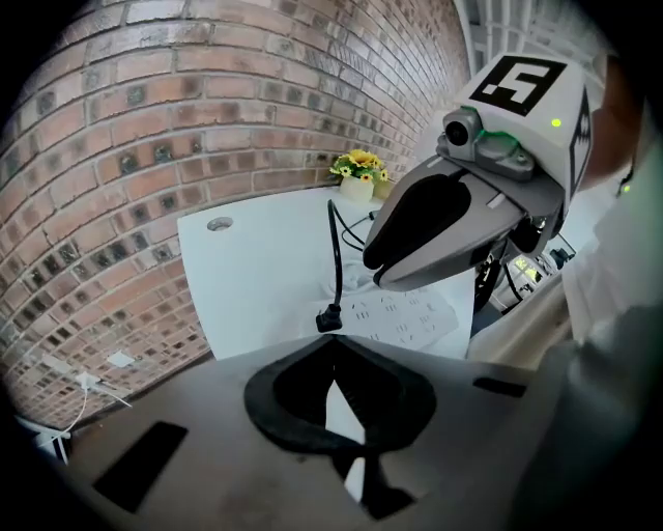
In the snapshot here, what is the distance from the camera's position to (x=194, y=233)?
10.20 inches

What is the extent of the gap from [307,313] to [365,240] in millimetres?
234

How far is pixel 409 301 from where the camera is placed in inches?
8.46

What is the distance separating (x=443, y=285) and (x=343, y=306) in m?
0.259

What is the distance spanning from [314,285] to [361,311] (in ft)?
0.276

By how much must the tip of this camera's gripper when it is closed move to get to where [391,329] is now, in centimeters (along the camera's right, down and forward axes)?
(6.6, 3.4, 7.0)

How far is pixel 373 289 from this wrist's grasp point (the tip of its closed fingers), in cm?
11.8

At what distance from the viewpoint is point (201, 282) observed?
193 mm

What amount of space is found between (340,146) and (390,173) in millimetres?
538

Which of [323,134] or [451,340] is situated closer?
[451,340]

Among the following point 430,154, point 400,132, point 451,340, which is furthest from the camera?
point 400,132

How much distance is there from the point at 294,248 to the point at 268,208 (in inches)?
6.79

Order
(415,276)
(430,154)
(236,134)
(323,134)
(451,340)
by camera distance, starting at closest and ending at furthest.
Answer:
(415,276) → (451,340) → (236,134) → (430,154) → (323,134)

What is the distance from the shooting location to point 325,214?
0.420 meters

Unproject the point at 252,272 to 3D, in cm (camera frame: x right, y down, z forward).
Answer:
(-12.6, 1.9, 23.0)

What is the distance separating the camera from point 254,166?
359 mm

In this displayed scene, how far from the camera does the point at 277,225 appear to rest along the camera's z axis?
335 mm

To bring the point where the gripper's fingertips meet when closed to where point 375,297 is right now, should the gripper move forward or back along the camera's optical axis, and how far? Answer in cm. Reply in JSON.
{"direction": "forward", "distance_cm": 9.6}

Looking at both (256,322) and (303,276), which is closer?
(256,322)

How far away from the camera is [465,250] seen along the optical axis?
7.2cm

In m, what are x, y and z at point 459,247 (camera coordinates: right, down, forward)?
(0.072, -0.007, 0.074)

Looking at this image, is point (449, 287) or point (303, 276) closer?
point (303, 276)

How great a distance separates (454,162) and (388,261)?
0.094m

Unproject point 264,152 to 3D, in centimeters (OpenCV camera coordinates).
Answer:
(-18.1, -28.8, 35.4)

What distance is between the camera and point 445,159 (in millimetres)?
97

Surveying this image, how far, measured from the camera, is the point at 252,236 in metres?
0.290

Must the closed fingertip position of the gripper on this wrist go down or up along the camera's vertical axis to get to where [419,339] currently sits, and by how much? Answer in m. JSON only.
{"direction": "down", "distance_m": 0.048}
